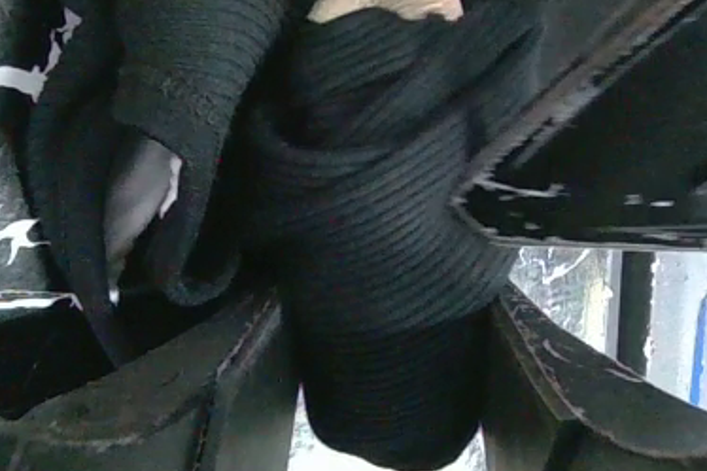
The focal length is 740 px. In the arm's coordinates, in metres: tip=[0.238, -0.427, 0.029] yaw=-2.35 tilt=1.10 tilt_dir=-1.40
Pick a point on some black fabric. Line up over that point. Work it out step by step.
Black fabric: pixel (348, 144)
Where the gripper would land: (324, 270)
Gap right in the image ≈ -0.032 m (as if seen from straight overhead; perspective puts the point's pixel right of the landing spot)
Gap up in the image ≈ 0.027 m
Image right, in the arm's axes = (cos(yaw), sin(yaw)) = (cos(-2.35), sin(-2.35)) = (-0.703, -0.711)
Image up, in the arm's axes = (-sin(yaw), cos(yaw)) = (0.711, -0.703)
Move = gap right * image right + gap up * image up = -0.032 * (-0.703, -0.711) + 0.027 * (0.711, -0.703) = (0.042, 0.004) m
New position = tip + move = (0.238, -0.427) + (0.042, 0.004) = (0.280, -0.423) m
Distance to move = sqrt(0.042^2 + 0.004^2) = 0.042 m
Lined up before the move (within 0.02 m)? 0.042 >= 0.02, so no
